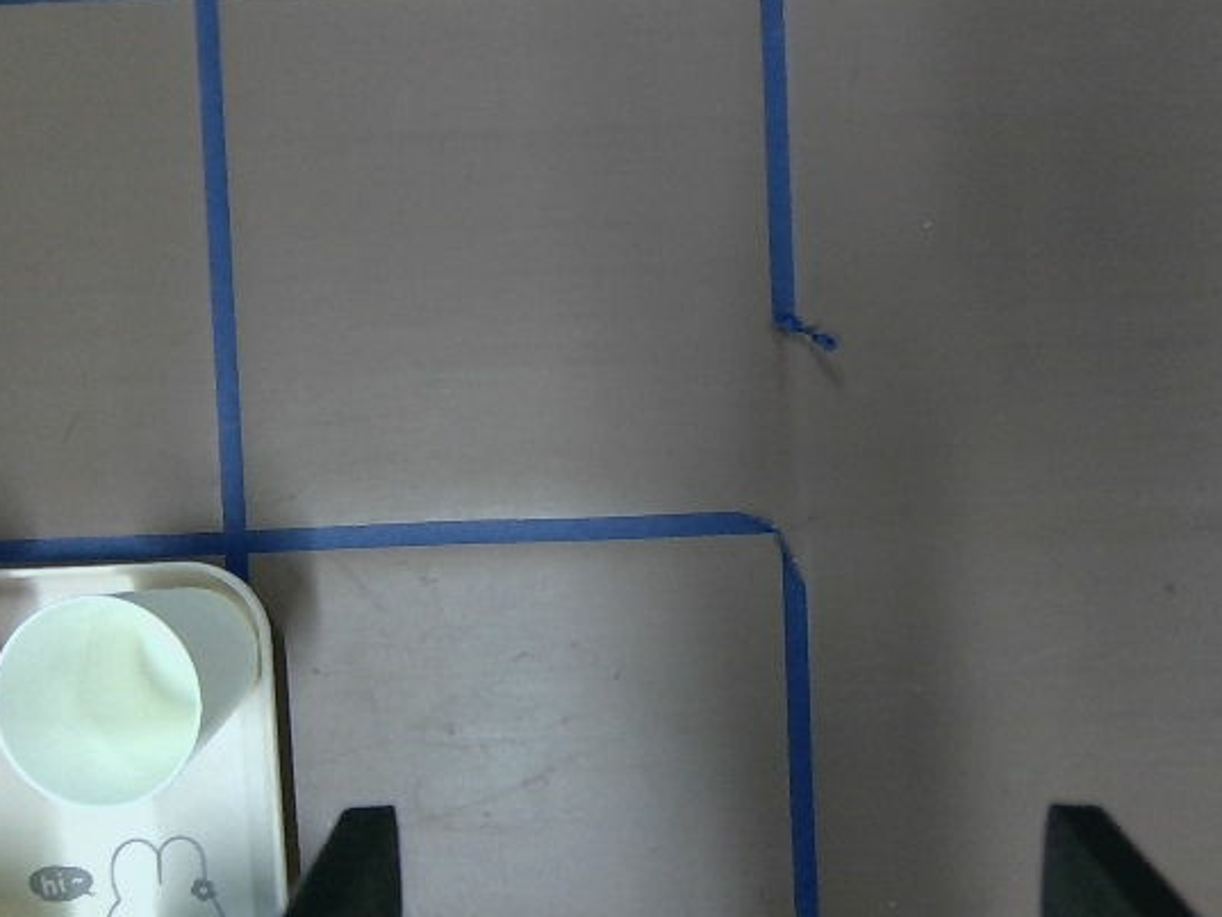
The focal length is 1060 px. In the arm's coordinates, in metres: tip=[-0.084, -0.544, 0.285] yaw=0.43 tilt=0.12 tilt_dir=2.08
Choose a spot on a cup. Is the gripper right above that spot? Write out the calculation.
Cup: at (110, 683)
Spot straight below the gripper: (692, 588)
Offset right in the image ~ -0.248 m
Offset up in the image ~ -0.035 m
Image right, in the arm's axes = (cos(yaw), sin(yaw)) = (cos(0.43), sin(0.43)) = (0.909, 0.417)
Image up, in the arm's axes = (-sin(yaw), cos(yaw)) = (-0.417, 0.909)
Move = offset right * image right + offset up * image up = -0.248 * (0.909, 0.417) + (-0.035) * (-0.417, 0.909) = (-0.211, -0.135) m
New position = tip + move = (-0.084, -0.544) + (-0.211, -0.135) = (-0.295, -0.679) m
Length of the move = sqrt((-0.211)**2 + (-0.135)**2) = 0.250 m
Lined up (within 0.02 m)? 0.250 >= 0.02, so no
